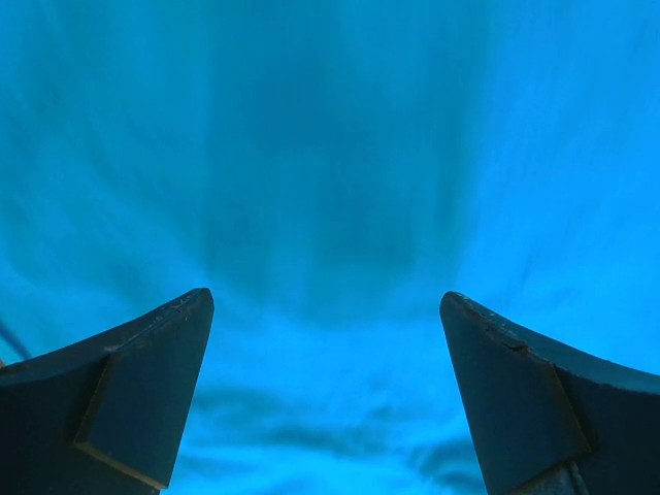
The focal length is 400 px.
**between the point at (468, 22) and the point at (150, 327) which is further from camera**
point at (468, 22)

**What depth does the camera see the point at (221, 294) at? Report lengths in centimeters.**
16.6

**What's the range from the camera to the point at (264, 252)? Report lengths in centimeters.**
16.0

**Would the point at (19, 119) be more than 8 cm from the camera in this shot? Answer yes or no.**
yes

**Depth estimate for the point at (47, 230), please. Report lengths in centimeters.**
15.3

